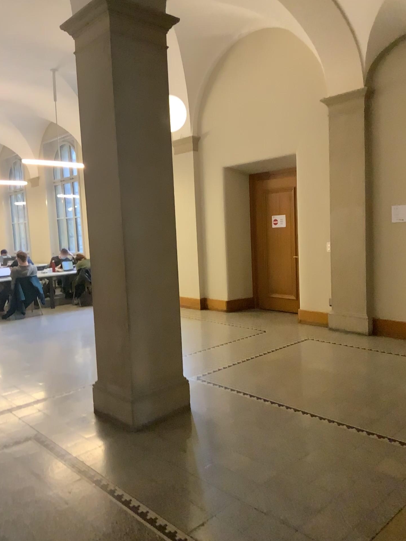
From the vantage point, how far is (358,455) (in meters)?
3.08

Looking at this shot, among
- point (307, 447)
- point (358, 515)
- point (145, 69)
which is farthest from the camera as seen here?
point (145, 69)

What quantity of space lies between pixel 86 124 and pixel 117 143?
18.1 inches

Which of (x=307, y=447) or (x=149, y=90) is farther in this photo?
(x=149, y=90)

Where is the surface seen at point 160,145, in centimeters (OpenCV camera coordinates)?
(-34, -101, 366)

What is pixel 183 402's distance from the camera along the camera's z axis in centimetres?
393

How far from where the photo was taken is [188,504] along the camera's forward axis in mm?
2620

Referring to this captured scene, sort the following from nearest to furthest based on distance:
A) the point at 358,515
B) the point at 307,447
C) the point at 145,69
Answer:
the point at 358,515 → the point at 307,447 → the point at 145,69

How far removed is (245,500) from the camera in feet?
8.65

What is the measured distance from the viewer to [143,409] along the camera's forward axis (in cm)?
364

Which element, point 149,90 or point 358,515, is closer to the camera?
point 358,515

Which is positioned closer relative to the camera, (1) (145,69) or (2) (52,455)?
(2) (52,455)

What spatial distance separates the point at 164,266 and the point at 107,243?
50 centimetres

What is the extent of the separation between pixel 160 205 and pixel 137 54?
1.17 metres

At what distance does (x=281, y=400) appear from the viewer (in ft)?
13.5

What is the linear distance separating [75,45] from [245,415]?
11.1ft

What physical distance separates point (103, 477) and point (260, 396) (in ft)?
5.74

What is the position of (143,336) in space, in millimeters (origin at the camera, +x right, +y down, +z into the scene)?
(-480, 535, 3666)

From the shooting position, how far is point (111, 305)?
145 inches

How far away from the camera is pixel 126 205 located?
3.54 meters

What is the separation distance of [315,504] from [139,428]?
1.55 m

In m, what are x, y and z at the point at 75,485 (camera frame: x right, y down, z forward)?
(-0.81, 1.37, 2.90)

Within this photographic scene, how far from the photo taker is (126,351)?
3638 mm
